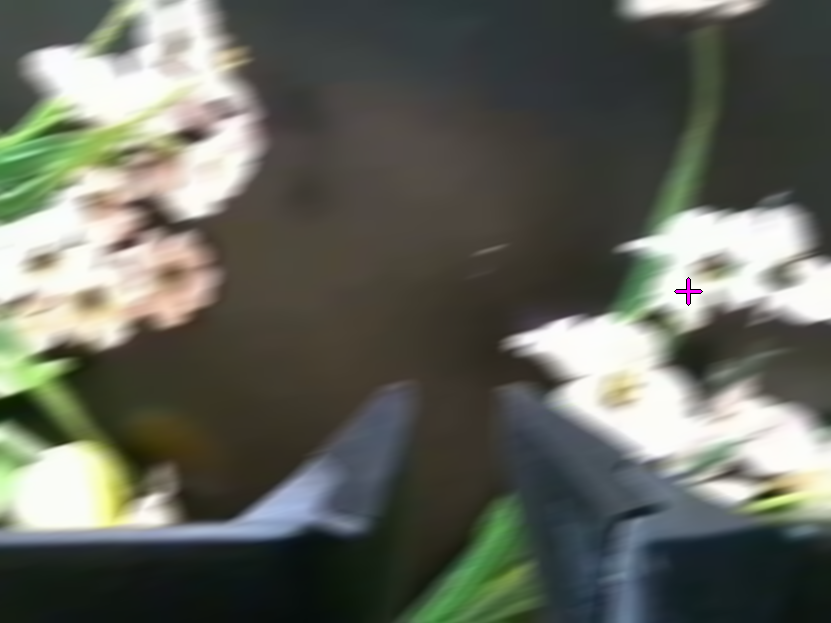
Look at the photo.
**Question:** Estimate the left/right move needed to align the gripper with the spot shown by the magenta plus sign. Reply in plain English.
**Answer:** My estimate is 6.0 centimeters to the right.

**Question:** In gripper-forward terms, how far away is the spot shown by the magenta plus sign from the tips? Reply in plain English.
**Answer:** Around 4.2 centimeters forward.

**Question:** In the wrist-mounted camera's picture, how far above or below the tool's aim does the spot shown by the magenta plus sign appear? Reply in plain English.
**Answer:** Shift 1.0 centimeters up to line up.

